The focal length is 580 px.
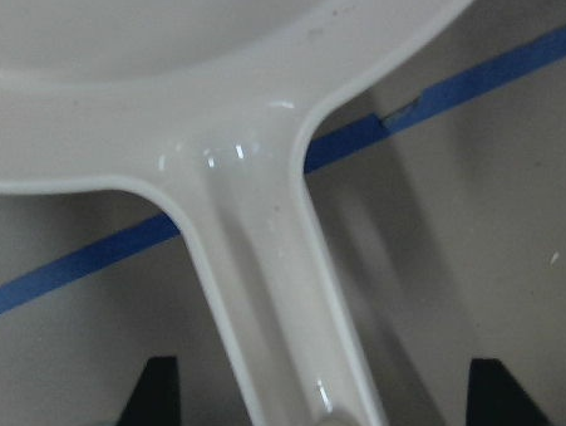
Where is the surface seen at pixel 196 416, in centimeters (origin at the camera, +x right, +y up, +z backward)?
(-3.4, -7.9, -22.3)

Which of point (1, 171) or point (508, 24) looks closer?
point (1, 171)

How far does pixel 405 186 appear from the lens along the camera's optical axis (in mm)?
201

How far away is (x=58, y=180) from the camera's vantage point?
15.4 cm

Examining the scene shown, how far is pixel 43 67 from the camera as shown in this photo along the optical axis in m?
0.17

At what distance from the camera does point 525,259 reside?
21.3cm

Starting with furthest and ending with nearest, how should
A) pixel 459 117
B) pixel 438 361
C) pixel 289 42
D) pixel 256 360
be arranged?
pixel 438 361
pixel 459 117
pixel 289 42
pixel 256 360

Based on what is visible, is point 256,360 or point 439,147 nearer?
point 256,360

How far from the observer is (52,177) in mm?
154

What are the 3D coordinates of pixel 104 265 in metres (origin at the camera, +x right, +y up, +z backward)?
(-0.062, -0.018, -0.202)

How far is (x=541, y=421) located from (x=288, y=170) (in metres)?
0.08

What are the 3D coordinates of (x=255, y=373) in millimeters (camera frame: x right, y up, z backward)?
(-7, -39, -139)

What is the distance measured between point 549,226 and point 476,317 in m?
0.04

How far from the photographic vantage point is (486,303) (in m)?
0.22

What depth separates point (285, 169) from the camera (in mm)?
144

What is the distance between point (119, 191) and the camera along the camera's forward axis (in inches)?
7.67

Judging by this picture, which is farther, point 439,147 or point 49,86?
point 439,147

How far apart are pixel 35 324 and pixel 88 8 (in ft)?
0.36

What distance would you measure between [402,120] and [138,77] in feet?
0.28

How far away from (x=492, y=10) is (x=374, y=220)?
7.7 centimetres

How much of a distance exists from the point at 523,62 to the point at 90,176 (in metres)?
0.14

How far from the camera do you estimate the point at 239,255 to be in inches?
5.55

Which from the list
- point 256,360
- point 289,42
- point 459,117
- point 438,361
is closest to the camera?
point 256,360
